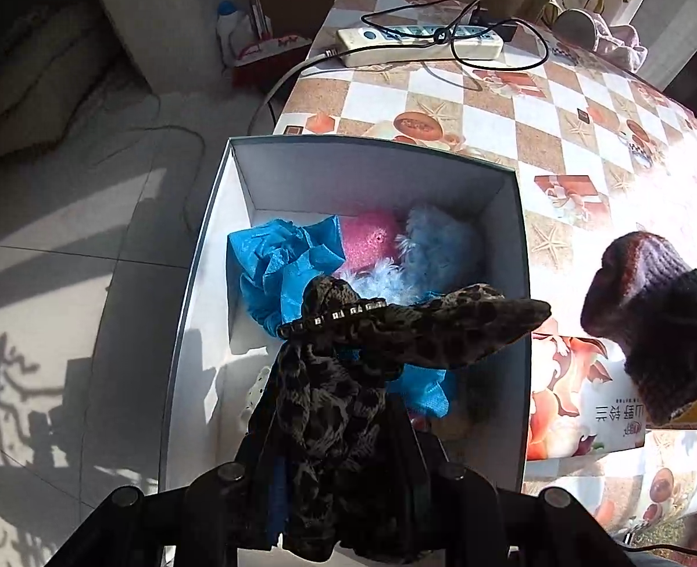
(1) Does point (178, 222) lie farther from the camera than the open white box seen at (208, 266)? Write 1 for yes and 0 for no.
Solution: 1
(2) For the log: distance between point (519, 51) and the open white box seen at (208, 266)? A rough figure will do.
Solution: I get 53 cm.
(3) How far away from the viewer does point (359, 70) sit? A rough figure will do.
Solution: Somewhere near 38 cm.
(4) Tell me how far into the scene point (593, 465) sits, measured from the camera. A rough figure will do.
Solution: Around 25 cm.
